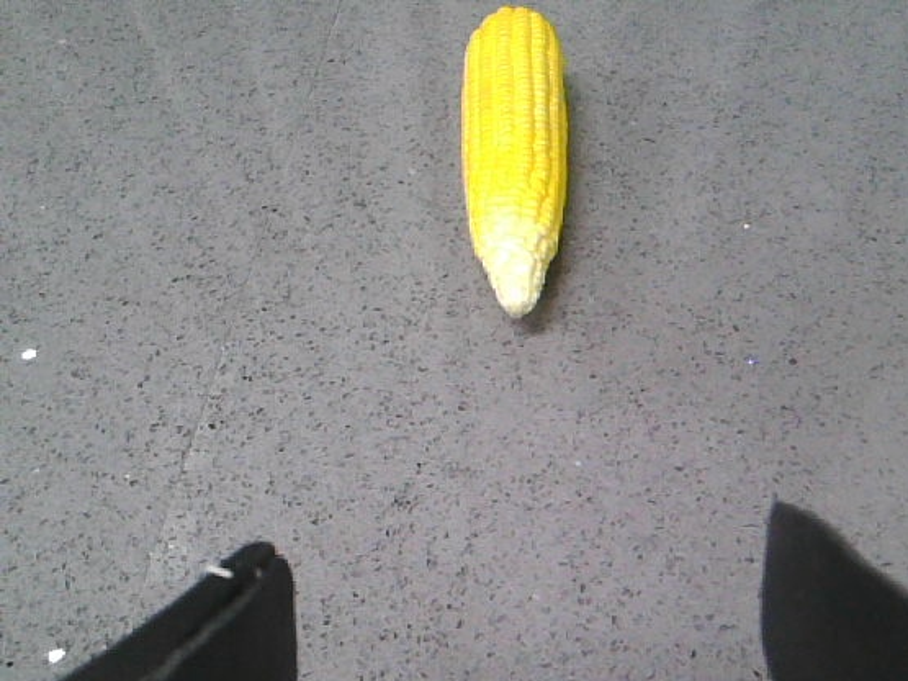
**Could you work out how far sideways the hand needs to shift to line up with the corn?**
left 0.7 centimetres

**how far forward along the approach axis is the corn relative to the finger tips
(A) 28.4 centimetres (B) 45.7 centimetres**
A

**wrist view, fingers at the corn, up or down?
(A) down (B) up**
B

